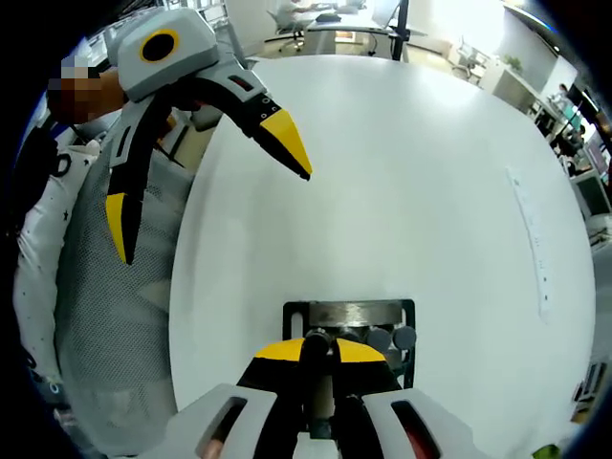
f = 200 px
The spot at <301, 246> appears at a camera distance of 227 millimeters.
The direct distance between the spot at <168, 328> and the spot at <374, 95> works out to 538 millimeters.
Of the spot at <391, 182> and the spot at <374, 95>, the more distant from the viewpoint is the spot at <374, 95>.
